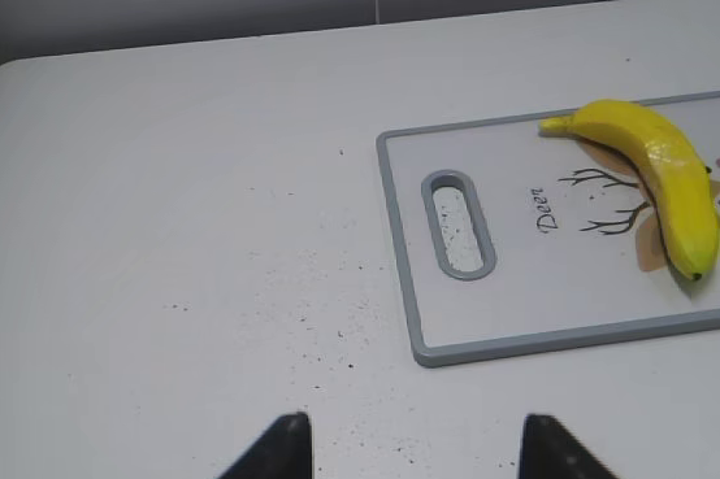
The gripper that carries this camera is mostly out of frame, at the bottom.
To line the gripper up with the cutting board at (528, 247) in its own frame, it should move 8.5 cm right and 5.7 cm down.
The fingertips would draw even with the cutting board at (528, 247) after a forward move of 34.0 cm.
